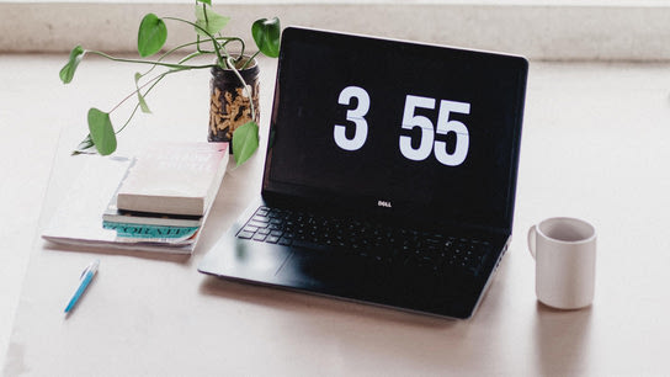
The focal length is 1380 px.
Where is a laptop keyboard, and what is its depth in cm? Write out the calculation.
Position in the image: (367, 239)
Endpoints: (246, 222), (485, 256)
Apparent size = √((485 − 246)² + (256 − 222)²) = 241 px
Physical size ≈ 32.7 cm
Distance = focal length × physical size ÷ apparent size = 1380 × 32.7 ÷ 241 = 187.2 cm
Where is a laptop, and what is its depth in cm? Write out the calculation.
Position in the image: (383, 175)
Endpoints: (258, 283), (521, 57)
Apparent size = √((521 − 258)² + (283 − 57)²) = 347 px
Physical size ≈ 47.8 cm
Distance = focal length × physical size ÷ apparent size = 1380 × 47.8 ÷ 347 = 190.1 cm
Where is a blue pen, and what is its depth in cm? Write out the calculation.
Position in the image: (83, 283)
Endpoints: (67, 312), (96, 259)
Apparent size = √((96 − 67)² + (312 − 259)²) = 60 px
Physical size ≈ 8.0 cm
Distance = focal length × physical size ÷ apparent size = 1380 × 8.0 ÷ 60 = 184.0 cm
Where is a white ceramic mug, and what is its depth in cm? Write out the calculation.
Position in the image: (564, 261)
Endpoints: (559, 217), (569, 308)
Apparent size = √((569 − 559)² + (308 − 217)²) = 92 px
Physical size ≈ 11.5 cm
Distance = focal length × physical size ÷ apparent size = 1380 × 11.5 ÷ 92 = 172.5 cm
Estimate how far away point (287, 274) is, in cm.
180.2
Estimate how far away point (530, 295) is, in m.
1.786
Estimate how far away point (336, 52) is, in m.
1.942
